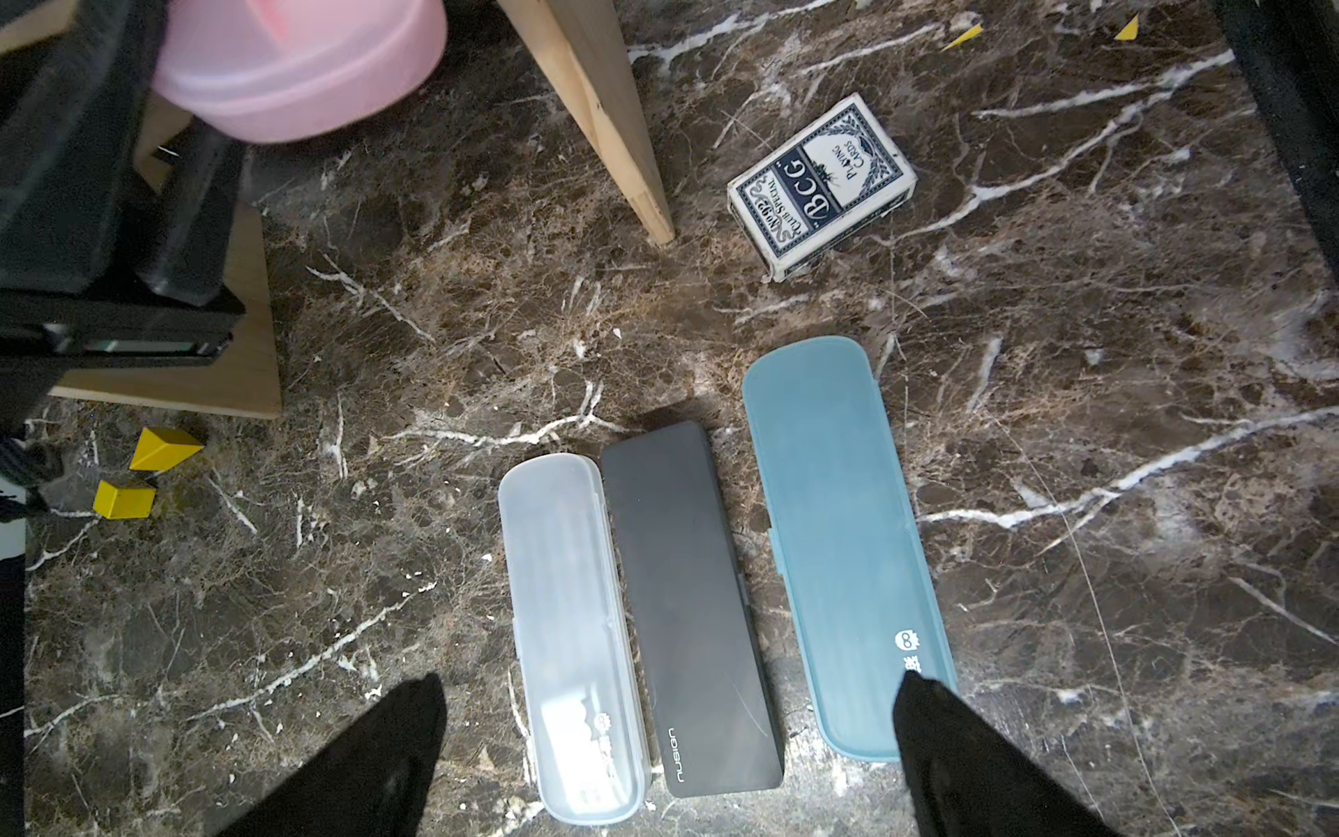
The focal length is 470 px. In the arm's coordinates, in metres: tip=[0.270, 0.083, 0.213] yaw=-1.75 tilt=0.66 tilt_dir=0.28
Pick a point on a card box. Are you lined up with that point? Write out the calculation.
Card box: pixel (821, 185)
Going straight down, the gripper lands at: (772, 563)
Gap right in the image ≈ 0.035 m
Gap up in the image ≈ 0.209 m
Image right, in the arm's axes = (cos(yaw), sin(yaw)) = (cos(-1.75), sin(-1.75)) = (-0.178, -0.984)
Image up, in the arm's axes = (-sin(yaw), cos(yaw)) = (0.984, -0.178)
Move = gap right × image right + gap up × image up = 0.035 × (-0.178, -0.984) + 0.209 × (0.984, -0.178) = (0.199, -0.072) m
Goal = tip + move = (0.270, 0.083) + (0.199, -0.072) = (0.469, 0.011) m
Length of the move = √(0.199² + (-0.072)²) = 0.212 m
Lined up (within 0.02 m)? 0.212 ≥ 0.02, so no
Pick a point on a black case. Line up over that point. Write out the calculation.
Black case: pixel (689, 609)
Going straight down, the gripper lands at: (772, 563)
Gap right in the image ≈ -0.048 m
Gap up in the image ≈ -0.026 m
Image right, in the arm's axes = (cos(yaw), sin(yaw)) = (cos(-1.75), sin(-1.75)) = (-0.178, -0.984)
Image up, in the arm's axes = (-sin(yaw), cos(yaw)) = (0.984, -0.178)
Move = gap right × image right + gap up × image up = -0.048 × (-0.178, -0.984) + (-0.026) × (0.984, -0.178) = (-0.017, 0.052) m
Goal = tip + move = (0.270, 0.083) + (-0.017, 0.052) = (0.253, 0.135) m
Length of the move = √((-0.017)² + 0.052²) = 0.055 m
Already lined up (within 0.02 m)? 0.055 ≥ 0.02, so no
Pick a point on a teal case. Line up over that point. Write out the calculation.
Teal case: pixel (841, 543)
Going straight down, the gripper lands at: (772, 563)
Gap right in the image ≈ 0.038 m
Gap up in the image ≈ 0.012 m
Image right, in the arm's axes = (cos(yaw), sin(yaw)) = (cos(-1.75), sin(-1.75)) = (-0.178, -0.984)
Image up, in the arm's axes = (-sin(yaw), cos(yaw)) = (0.984, -0.178)
Move = gap right × image right + gap up × image up = 0.038 × (-0.178, -0.984) + 0.012 × (0.984, -0.178) = (0.005, -0.040) m
Goal = tip + move = (0.270, 0.083) + (0.005, -0.040) = (0.275, 0.043) m
Length of the move = √(0.005² + (-0.040)²) = 0.040 m
Already lined up (within 0.02 m)? 0.040 ≥ 0.02, so no
